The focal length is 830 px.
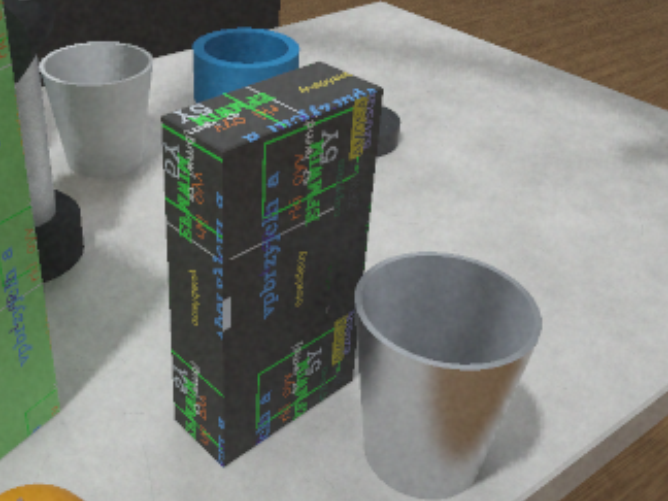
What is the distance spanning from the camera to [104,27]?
3.240 ft

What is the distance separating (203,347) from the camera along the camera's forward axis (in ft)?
1.234

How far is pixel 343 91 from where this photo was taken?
35.6 cm

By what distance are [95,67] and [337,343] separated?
1.098 ft

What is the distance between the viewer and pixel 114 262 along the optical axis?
53.3 cm

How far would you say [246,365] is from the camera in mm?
382

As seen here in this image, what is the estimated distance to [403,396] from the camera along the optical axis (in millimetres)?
362

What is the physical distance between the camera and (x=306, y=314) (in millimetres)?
399

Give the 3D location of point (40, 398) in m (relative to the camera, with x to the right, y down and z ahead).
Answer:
(-0.146, 0.074, 0.408)

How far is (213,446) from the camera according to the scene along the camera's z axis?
0.406 metres

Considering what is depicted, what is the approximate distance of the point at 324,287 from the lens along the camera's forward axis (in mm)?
400

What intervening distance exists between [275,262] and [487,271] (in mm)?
104

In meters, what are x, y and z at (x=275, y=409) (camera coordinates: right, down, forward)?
(-0.029, 0.078, 0.418)

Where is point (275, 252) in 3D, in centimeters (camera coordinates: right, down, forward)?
(-2.5, 0.1, 35.9)
